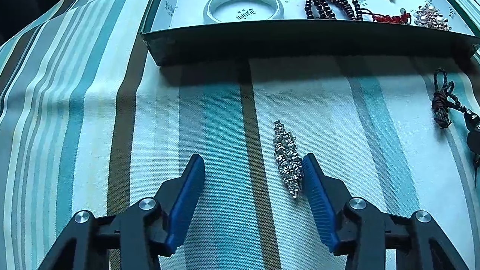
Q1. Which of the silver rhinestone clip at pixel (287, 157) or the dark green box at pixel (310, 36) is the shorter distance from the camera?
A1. silver rhinestone clip

